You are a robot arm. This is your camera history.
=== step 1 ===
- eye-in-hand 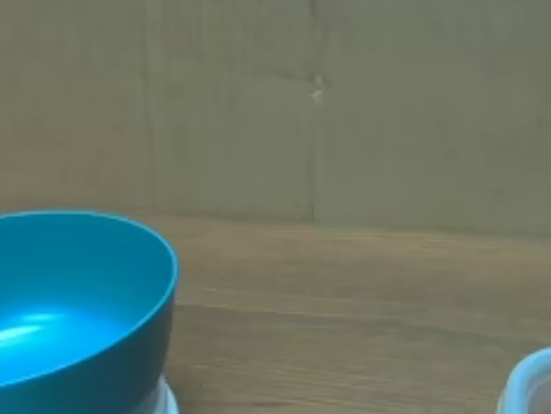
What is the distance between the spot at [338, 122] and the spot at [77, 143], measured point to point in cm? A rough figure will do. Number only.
24
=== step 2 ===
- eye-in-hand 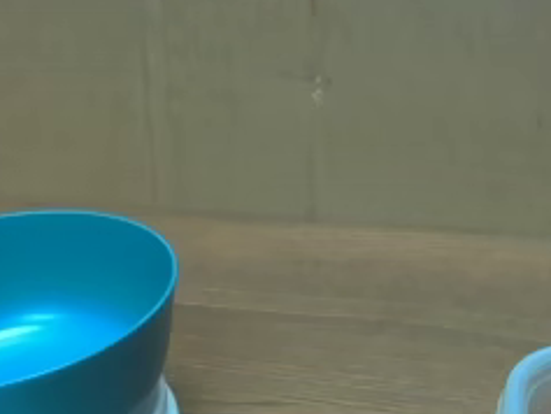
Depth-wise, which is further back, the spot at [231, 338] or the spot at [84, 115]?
spot at [84, 115]
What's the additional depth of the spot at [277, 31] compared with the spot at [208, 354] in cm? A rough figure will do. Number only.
14
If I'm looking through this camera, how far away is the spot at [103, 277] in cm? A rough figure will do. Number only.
41
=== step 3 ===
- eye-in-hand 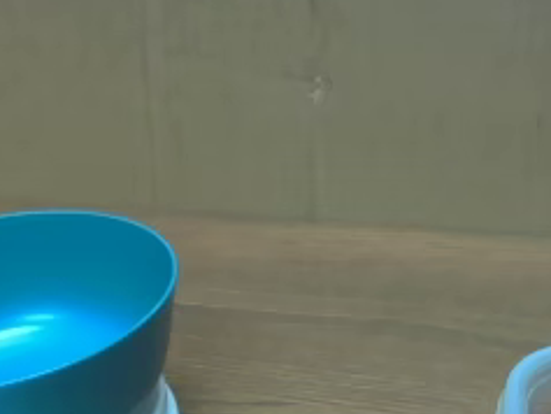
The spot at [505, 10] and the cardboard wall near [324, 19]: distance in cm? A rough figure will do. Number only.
14
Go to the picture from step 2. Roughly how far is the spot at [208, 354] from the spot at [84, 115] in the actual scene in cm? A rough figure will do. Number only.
30
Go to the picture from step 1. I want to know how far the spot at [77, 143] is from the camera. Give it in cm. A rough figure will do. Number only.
69
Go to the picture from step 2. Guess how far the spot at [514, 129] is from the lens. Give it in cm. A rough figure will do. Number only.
58
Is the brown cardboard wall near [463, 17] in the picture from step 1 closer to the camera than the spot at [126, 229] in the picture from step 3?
nope
